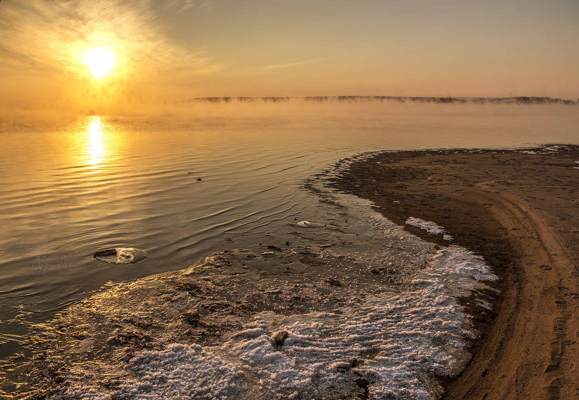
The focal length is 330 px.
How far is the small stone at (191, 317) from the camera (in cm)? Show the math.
Opposite edges: (180, 316), (200, 316)
Actual span ≈ 31.4 cm
Span in the image = 200 - 180 = 20 px
Distance = focal length * actual span / span in the image = 330 * 31.4 / 20 = 518.1 cm
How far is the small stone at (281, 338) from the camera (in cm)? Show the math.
Opposite edges: (286, 330), (276, 347)
Actual span ≈ 27.5 cm
Span in the image = sqrt((286 - 276)^2 + (347 - 330)^2) = 20 px
Distance = focal length * actual span / span in the image = 330 * 27.5 / 20 = 453.8 cm
